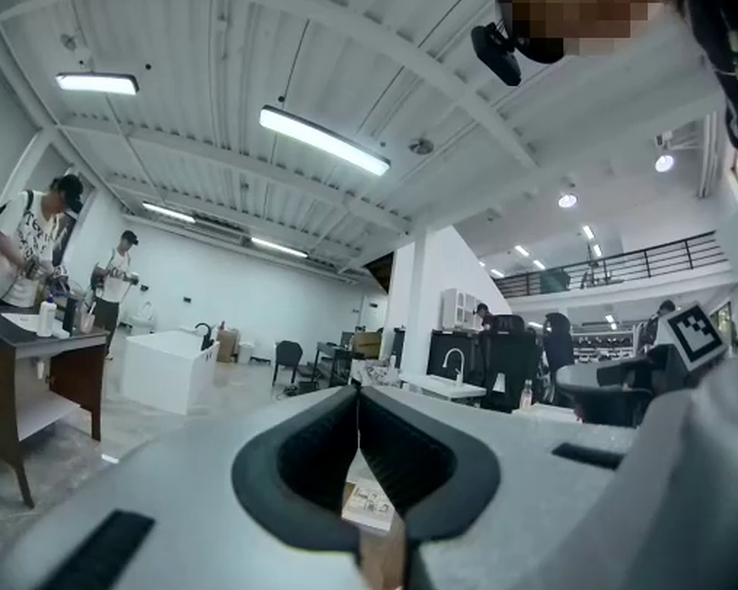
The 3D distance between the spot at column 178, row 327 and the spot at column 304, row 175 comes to 4.23 meters.
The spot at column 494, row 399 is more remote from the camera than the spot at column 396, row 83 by 0.44 meters.
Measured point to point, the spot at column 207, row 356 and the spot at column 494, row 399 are 2.97 meters apart.
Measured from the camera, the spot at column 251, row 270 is 4.62 meters away.
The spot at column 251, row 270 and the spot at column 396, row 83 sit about 4.61 meters from each other.
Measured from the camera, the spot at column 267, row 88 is 1.26 meters away.
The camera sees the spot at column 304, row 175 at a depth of 2.42 meters.
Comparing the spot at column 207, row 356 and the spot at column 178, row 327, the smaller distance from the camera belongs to the spot at column 207, row 356.
